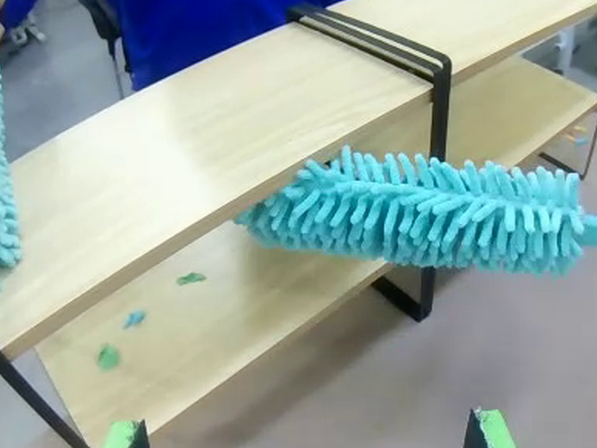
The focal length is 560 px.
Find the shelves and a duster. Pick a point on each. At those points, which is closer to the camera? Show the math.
Shelves: at (279, 113), depth ≈ 44.1 cm
Duster: at (435, 212), depth ≈ 39.1 cm
Compare the depths: 39.1 < 44.1
Closer: duster
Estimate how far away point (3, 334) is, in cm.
32.5
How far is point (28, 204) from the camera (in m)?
0.40
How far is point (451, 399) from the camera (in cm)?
63.4
